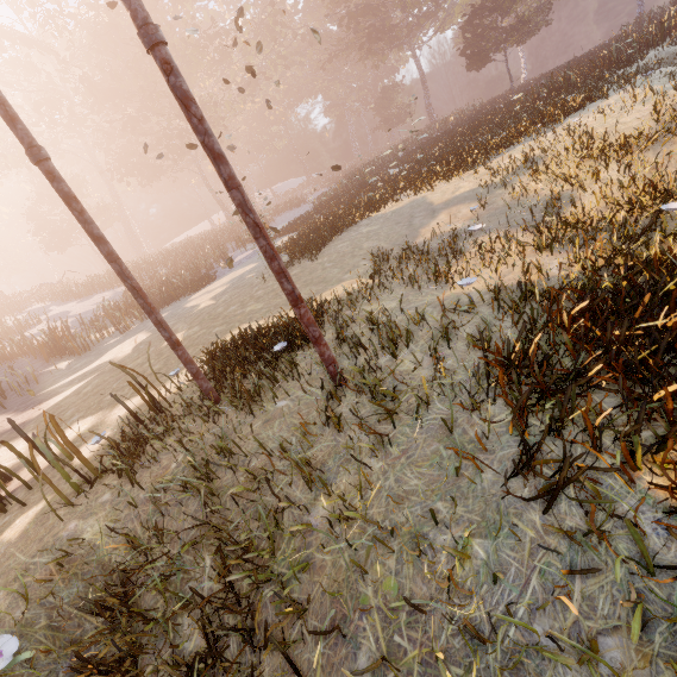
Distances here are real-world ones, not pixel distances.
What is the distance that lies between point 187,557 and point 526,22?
132 feet

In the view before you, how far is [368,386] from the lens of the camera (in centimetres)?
445

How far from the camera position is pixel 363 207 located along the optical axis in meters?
15.8

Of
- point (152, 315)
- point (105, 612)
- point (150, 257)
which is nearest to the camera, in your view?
point (105, 612)

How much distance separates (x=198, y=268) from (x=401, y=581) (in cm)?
2633

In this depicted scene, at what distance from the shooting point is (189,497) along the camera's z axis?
13.5 feet

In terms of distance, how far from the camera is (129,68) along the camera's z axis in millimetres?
38859

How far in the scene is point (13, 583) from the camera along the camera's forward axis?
402 cm

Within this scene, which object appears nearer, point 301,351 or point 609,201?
point 301,351

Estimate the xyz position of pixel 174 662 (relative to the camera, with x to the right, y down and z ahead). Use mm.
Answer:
(-1442, 2832, 3218)

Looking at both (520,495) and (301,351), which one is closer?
(520,495)

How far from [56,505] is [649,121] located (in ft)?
43.8

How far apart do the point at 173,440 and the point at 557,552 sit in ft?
13.8

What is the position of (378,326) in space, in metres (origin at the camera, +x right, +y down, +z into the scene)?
(0.56, -0.16, 5.40)

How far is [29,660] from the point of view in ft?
11.2

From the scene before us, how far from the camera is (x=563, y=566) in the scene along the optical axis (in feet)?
7.38

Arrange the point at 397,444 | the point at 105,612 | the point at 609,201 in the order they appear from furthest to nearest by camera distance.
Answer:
the point at 609,201 → the point at 105,612 → the point at 397,444

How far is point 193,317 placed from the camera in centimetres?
1309

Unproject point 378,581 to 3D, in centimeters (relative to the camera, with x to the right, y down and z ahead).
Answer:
(28, 173, 268)

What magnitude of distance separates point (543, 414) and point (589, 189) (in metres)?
6.78

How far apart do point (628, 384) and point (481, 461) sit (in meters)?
1.47

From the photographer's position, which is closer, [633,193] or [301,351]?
[301,351]

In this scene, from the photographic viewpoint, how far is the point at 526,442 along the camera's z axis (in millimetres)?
2719
